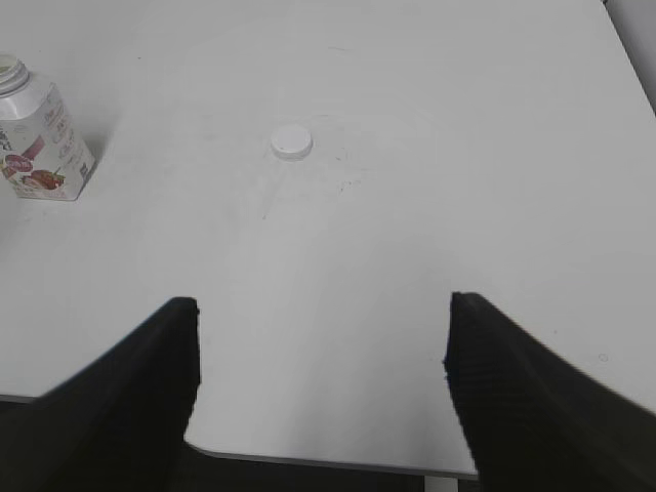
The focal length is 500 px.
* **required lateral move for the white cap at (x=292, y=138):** Left.
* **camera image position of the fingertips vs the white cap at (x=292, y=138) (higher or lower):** Lower.
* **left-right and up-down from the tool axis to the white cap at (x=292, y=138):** Left 2 cm, then down 5 cm.
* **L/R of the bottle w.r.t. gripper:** Left.
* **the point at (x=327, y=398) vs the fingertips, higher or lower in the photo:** Lower.
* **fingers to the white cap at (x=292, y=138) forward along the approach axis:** 38 cm.
